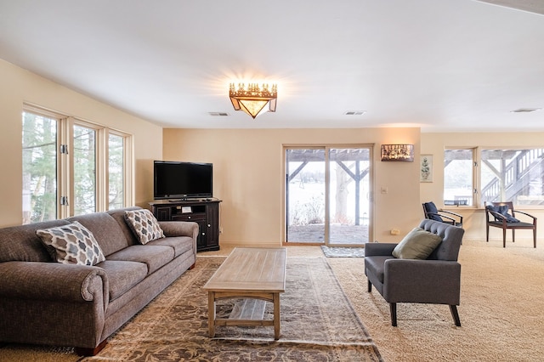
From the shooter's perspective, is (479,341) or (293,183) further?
(293,183)

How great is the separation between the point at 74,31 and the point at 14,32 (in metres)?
0.45

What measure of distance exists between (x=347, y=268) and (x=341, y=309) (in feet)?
4.71

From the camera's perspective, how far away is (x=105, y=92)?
3.35 meters

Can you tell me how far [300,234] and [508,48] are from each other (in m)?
4.38

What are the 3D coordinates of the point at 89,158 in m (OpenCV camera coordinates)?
(-2.48, -0.31, 3.80)

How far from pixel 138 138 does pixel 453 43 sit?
14.9 feet

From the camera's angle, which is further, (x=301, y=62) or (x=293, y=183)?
(x=293, y=183)

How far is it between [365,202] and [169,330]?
436 centimetres

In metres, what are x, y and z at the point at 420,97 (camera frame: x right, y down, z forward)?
(1.88, -1.06, 3.54)

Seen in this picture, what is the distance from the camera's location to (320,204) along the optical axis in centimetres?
575

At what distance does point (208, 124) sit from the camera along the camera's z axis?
5273 mm

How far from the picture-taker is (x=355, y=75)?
279 centimetres

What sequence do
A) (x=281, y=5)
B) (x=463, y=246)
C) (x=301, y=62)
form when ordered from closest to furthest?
1. (x=281, y=5)
2. (x=301, y=62)
3. (x=463, y=246)

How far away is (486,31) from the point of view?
6.39 feet

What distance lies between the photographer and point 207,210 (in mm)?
5055

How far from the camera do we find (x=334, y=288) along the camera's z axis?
3.35 meters

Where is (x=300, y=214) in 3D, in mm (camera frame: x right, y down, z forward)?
(591, 697, 5805)

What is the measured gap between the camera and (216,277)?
2.46 metres

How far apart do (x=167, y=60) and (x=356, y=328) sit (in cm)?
288

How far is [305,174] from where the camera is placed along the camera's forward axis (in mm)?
5773

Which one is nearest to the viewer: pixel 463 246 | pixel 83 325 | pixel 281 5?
pixel 281 5

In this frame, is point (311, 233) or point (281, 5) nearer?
point (281, 5)
